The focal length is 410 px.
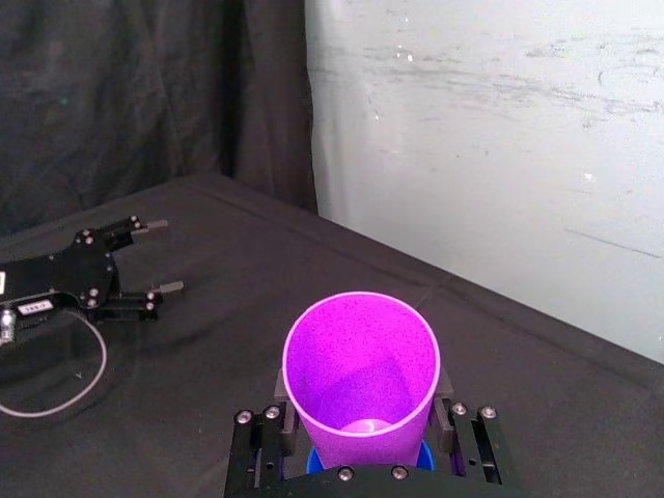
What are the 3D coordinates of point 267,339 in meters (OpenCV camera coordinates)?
(-0.068, 0.084, 0.406)

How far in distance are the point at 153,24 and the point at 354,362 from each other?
705 mm

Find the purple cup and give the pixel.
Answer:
(363, 375)

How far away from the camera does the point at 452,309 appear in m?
0.420

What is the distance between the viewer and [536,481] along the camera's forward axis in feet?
0.885

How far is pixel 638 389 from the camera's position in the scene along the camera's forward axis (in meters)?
0.321

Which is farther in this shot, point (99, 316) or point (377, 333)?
point (99, 316)

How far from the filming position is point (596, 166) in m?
0.548

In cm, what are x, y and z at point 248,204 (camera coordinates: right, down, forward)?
(-14.5, -8.4, 67.8)

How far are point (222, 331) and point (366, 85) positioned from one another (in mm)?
582

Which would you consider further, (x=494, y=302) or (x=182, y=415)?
(x=494, y=302)

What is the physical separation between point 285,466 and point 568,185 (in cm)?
53.7

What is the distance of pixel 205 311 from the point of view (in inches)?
17.76

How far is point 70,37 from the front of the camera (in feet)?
1.990

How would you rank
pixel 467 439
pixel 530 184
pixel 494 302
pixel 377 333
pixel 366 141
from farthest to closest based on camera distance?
pixel 366 141 → pixel 530 184 → pixel 494 302 → pixel 377 333 → pixel 467 439

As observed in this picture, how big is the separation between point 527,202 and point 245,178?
56.5cm

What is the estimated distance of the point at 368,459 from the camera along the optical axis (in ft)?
0.487

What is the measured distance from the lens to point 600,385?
0.328 meters
